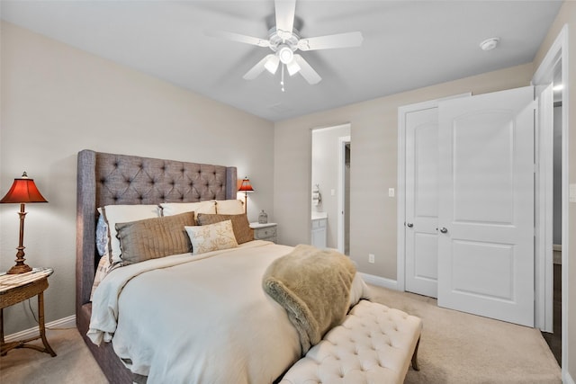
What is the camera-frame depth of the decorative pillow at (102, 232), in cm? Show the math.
Edges: (101, 214), (101, 256)
Real size across the view ≈ 35.6 cm
Size in the image = 256 - 214 = 42 px
Focal length ≈ 250 px
Depth = focal length × real size / size in the image = 250 × 35.6 / 42 = 211.9 cm
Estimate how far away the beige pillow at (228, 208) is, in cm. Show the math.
Edges: (216, 207), (244, 206)
Real size across the view ≈ 32.2 cm
Size in the image = √((244 - 216)² + (207 - 206)²) = 28 px
Depth = focal length × real size / size in the image = 250 × 32.2 / 28 = 287.5 cm
